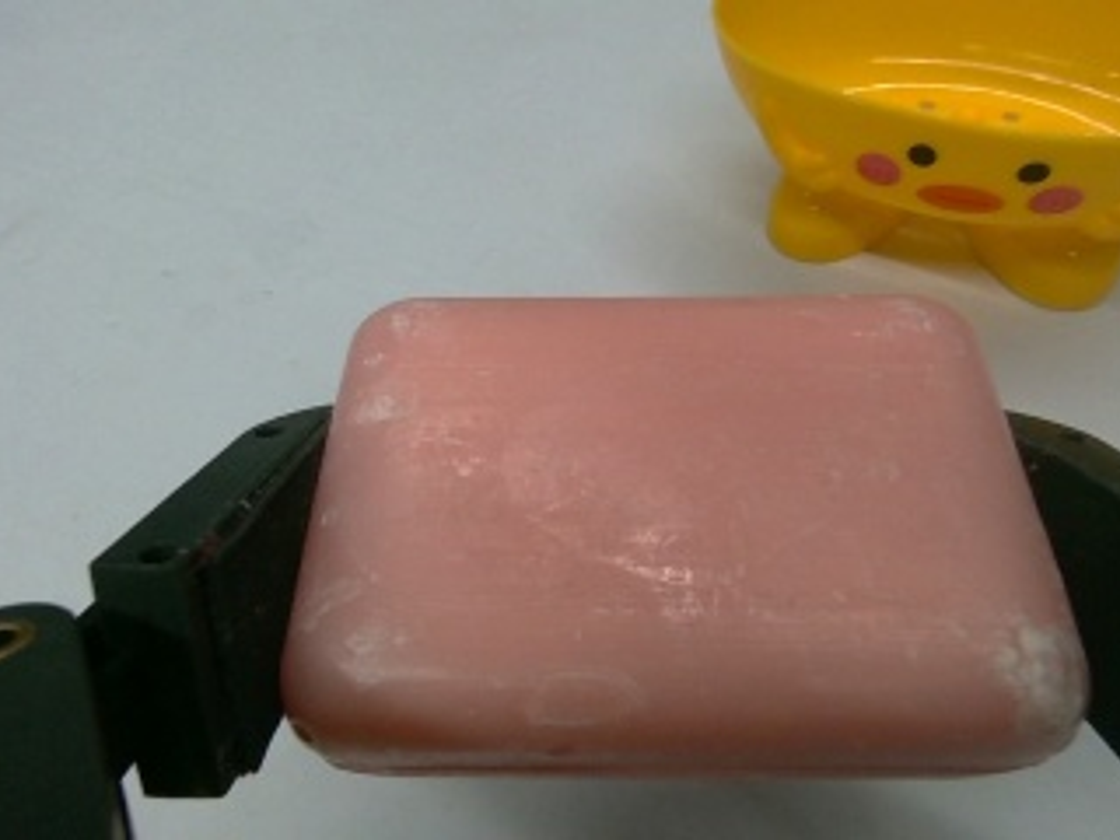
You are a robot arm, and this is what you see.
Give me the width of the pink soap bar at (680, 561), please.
~4.9 cm.

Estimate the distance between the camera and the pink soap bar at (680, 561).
~7.0 cm.

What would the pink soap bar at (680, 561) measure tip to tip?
~7.1 cm.

